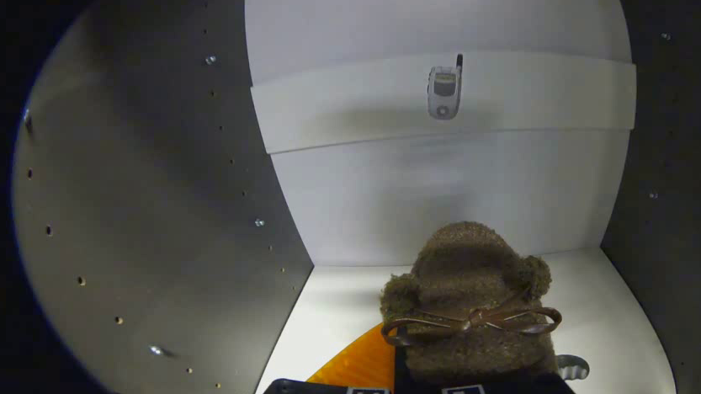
If I'm looking through this camera, how far away is the cabinet floor at (612, 338)? No need to be exact. Approximately 11 cm
Say how far the cabinet floor at (612, 338) is from the spot at (638, 114). No need to be exact. Approximately 23 cm
Distance, the spot at (206, 271) to the spot at (407, 2)? No need to be exact. Approximately 26 cm
How far away from the viewer does the spot at (206, 271) sit? No need to be exact. Approximately 17 cm
